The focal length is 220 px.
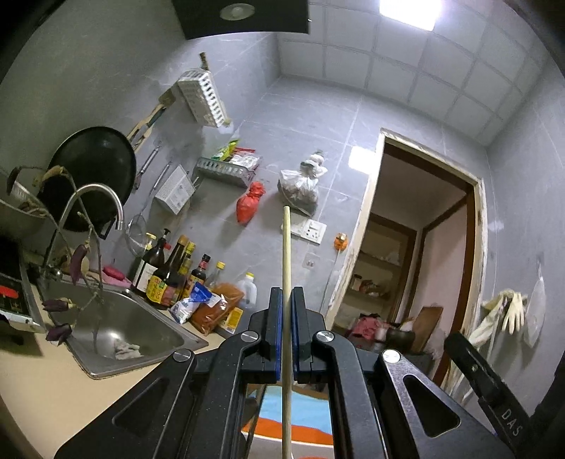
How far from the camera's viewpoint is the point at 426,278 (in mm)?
1608

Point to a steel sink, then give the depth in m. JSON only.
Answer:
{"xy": [116, 335], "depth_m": 0.471}

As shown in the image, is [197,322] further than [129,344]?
Yes

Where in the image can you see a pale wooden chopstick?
[286,254]

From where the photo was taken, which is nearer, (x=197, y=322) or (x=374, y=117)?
(x=197, y=322)

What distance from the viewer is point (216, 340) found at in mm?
611

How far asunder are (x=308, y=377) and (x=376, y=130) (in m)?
1.279

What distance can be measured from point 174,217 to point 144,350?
22.95 inches

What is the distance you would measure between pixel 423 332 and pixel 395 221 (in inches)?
51.47

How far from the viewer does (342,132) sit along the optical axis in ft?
3.401

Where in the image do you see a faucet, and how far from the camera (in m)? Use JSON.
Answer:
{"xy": [120, 216], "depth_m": 0.374}

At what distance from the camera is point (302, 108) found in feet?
3.663

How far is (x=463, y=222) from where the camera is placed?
1227 mm

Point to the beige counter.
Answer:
(71, 388)

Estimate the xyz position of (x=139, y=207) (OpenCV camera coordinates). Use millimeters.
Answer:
(-530, -115, 663)

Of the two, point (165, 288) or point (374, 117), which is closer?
point (165, 288)

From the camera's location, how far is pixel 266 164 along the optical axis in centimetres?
99.6

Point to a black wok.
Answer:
(91,172)

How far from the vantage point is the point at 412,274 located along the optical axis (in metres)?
1.898

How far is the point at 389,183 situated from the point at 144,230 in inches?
83.51

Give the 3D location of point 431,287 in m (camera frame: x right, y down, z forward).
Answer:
(1.226, 0.413, 1.468)

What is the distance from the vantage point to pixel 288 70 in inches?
47.78
